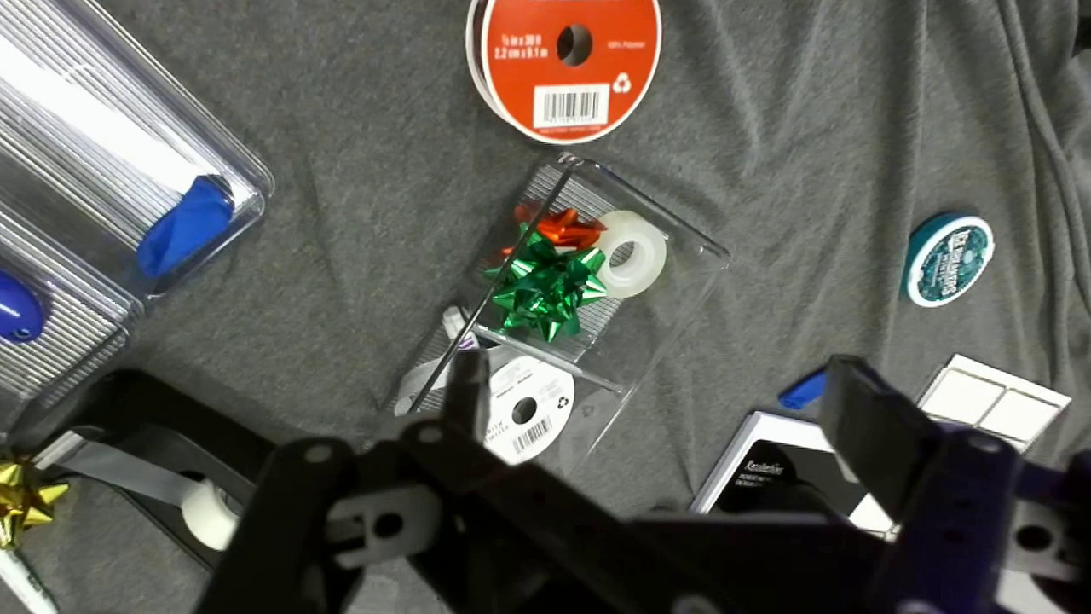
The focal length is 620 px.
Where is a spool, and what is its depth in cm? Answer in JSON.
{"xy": [562, 56], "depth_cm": 31.8}
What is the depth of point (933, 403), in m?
0.591
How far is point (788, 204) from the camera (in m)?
0.427
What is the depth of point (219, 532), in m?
0.354
